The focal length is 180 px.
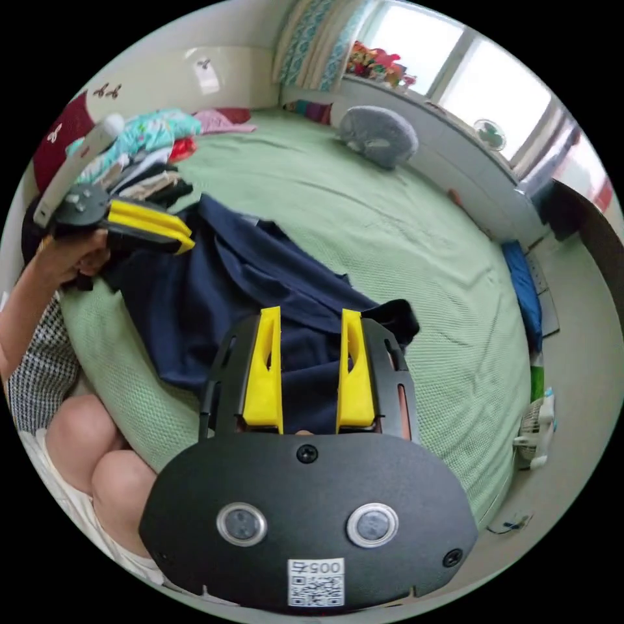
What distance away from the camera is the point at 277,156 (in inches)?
21.80

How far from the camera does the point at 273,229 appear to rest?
354 millimetres

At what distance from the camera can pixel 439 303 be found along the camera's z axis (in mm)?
408

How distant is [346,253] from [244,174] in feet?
1.42

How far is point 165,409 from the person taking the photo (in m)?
0.20

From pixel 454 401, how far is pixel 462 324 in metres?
0.22

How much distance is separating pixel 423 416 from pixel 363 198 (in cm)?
66.4

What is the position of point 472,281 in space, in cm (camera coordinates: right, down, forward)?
(60.5, -12.8, 52.7)

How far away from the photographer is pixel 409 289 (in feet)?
1.31

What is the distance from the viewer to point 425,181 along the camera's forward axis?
0.94m

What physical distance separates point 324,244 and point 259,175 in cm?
35.8

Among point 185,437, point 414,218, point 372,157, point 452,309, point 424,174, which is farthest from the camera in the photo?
point 424,174

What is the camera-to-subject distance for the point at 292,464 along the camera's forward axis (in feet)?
0.14

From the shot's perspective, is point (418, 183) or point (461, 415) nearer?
point (461, 415)

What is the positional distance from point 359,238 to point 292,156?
54.1 centimetres

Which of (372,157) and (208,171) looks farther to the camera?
(372,157)

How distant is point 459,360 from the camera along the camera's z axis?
0.35 metres

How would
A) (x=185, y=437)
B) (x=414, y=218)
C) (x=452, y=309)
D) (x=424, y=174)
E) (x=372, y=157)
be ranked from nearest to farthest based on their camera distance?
(x=185, y=437)
(x=452, y=309)
(x=414, y=218)
(x=372, y=157)
(x=424, y=174)

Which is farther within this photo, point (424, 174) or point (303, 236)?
point (424, 174)

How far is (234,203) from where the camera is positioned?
1.259ft

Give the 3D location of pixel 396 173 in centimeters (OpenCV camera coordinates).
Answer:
(49.0, -84.0, 81.6)

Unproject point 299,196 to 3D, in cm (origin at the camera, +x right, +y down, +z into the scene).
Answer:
(-4.3, -33.7, 45.0)

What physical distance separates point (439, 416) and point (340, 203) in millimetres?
612
